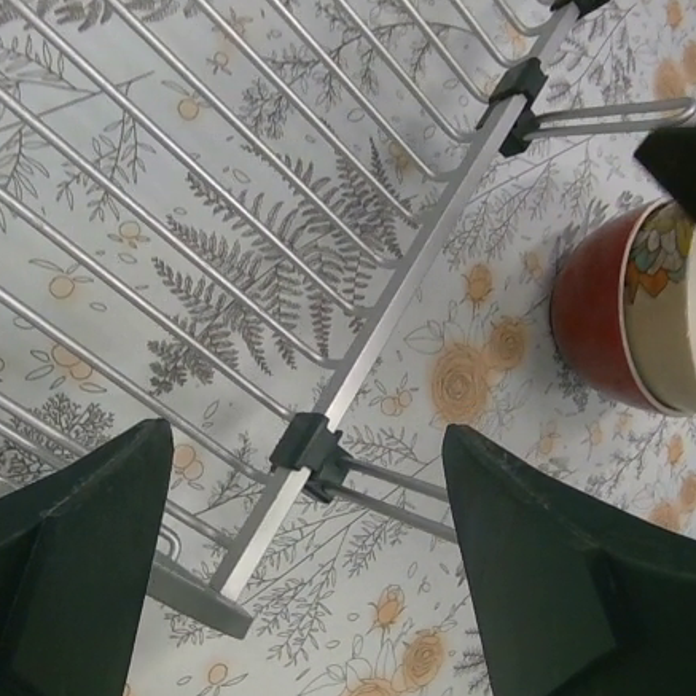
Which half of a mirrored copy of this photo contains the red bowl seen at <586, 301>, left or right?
left
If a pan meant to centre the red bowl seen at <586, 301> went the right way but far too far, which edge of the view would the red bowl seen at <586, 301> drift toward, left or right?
left
